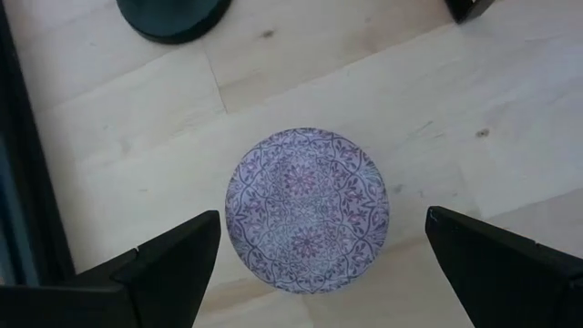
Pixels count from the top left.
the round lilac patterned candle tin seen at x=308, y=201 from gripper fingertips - 0.8 cm.
